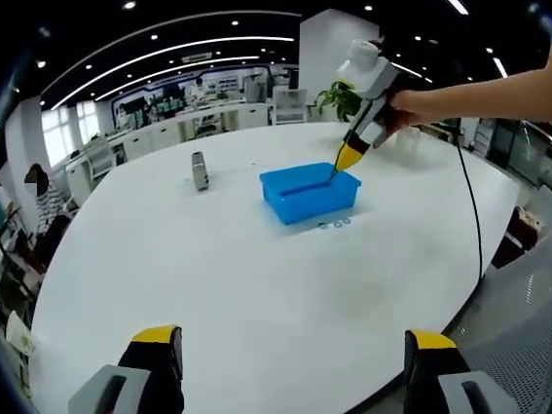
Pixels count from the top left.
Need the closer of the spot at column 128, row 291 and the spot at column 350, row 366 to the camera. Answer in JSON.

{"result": "spot at column 350, row 366"}

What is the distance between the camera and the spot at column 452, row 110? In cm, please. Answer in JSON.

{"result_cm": 17.7}

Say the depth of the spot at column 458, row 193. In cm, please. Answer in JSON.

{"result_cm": 44.2}

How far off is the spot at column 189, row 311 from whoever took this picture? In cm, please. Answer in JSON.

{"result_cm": 21.3}

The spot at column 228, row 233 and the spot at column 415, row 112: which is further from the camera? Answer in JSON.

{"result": "spot at column 228, row 233"}

